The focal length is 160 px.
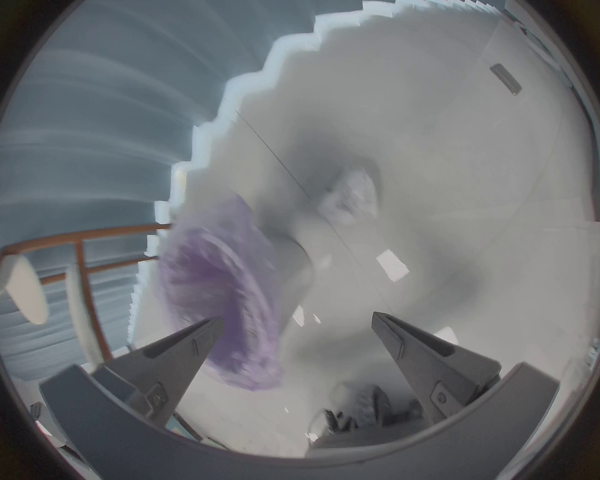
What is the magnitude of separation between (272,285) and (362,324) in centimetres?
30.3

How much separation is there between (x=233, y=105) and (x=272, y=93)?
0.15m

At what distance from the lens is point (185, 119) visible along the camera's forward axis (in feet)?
1.23

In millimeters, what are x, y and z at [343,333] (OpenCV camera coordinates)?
(113, 240, 373)

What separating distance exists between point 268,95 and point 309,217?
14.87 inches

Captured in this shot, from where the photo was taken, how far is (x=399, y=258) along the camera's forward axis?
311 millimetres

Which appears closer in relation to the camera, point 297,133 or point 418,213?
point 418,213

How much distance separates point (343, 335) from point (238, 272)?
0.35m

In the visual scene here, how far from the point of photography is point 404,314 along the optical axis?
314 millimetres

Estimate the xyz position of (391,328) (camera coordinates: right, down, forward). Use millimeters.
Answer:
(50, 48, 74)

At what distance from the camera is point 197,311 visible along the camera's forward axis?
23.6 centimetres

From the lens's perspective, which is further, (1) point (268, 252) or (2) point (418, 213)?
(2) point (418, 213)

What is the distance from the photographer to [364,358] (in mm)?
357

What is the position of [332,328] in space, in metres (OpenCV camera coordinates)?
(0.084, 0.229, 0.383)

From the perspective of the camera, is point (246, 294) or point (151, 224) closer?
point (246, 294)

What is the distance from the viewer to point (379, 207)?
0.32m

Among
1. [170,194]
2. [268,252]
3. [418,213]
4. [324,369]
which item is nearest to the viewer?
[268,252]

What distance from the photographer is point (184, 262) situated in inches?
8.68

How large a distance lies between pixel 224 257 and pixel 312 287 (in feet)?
0.87

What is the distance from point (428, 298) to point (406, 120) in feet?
1.31

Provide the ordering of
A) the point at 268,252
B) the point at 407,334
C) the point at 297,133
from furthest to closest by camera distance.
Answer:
the point at 297,133
the point at 268,252
the point at 407,334

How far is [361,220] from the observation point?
33.4 centimetres

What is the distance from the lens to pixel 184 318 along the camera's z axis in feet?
0.73
